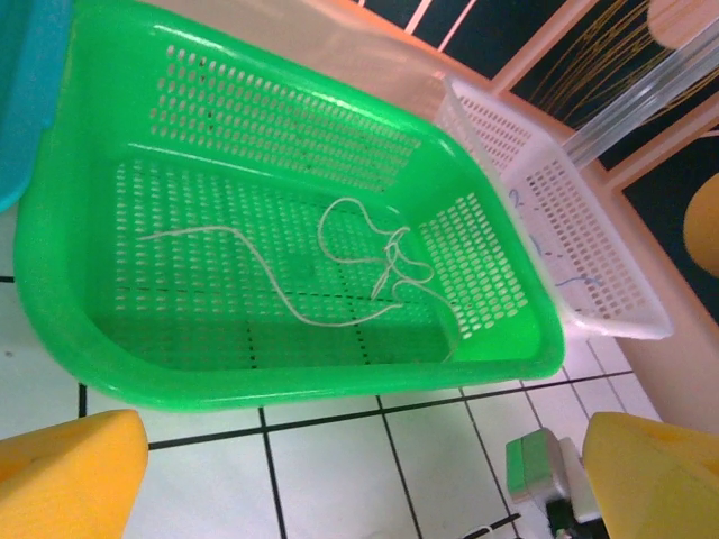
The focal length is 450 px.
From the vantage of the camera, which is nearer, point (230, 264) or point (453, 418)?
point (230, 264)

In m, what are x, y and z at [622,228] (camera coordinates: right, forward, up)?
(0.445, 0.738, 0.073)

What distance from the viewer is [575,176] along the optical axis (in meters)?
0.639

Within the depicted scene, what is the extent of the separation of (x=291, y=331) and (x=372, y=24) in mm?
370

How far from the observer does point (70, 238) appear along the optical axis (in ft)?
0.624

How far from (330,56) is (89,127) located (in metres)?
0.318

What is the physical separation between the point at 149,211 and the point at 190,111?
0.274ft

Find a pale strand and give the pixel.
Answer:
(201, 228)

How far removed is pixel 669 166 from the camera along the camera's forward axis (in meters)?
0.696

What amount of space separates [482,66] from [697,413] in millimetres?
580

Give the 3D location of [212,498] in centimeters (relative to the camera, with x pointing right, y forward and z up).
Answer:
(-7.9, 24.2, -12.4)

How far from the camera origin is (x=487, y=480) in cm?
36.6

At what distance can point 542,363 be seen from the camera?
0.329 m

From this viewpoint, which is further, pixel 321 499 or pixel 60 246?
pixel 321 499

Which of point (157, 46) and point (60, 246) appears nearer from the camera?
point (60, 246)

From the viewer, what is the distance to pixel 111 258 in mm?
277

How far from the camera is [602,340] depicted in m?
0.640

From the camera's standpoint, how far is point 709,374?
629mm
